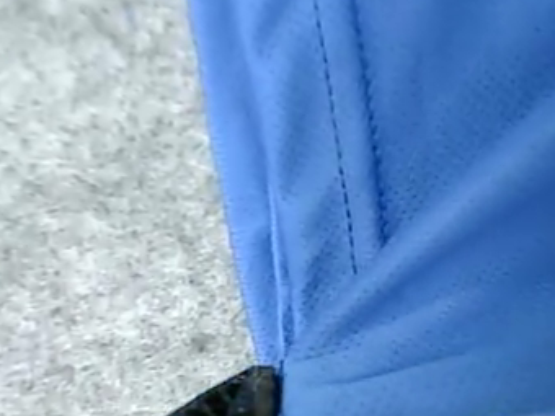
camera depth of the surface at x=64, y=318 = 143 mm.
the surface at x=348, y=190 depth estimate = 125 mm.
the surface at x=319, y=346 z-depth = 129 mm.
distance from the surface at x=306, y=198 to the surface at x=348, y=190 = 7 mm.
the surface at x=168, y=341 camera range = 144 mm.
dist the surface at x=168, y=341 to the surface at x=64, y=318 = 20 mm.
